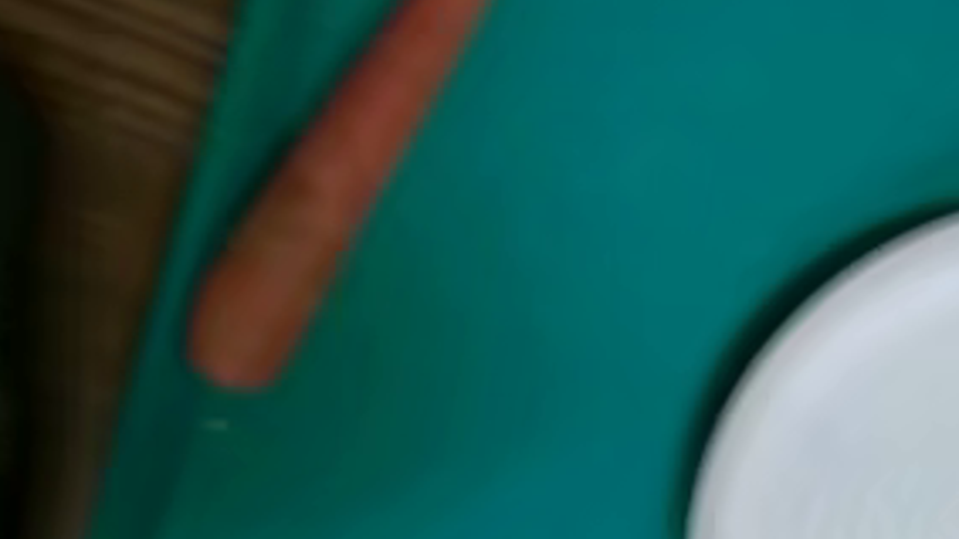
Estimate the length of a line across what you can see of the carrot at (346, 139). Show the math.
Actual size: about 2.1 cm
Edges: (316, 122), (395, 167)
Apparent size = sqrt((395 - 316)^2 + (167 - 122)^2) = 91 px
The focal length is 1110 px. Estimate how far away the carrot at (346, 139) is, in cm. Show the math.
Depth = focal length * actual size / apparent size = 1110 * 2.1 / 91 = 25.6 cm
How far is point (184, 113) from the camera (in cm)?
27.0
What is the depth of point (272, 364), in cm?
26.4
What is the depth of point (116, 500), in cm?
28.1
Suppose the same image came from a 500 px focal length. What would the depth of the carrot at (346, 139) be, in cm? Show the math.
Depth = focal length * actual size / apparent size = 500 * 2.1 / 91 = 11.5 cm
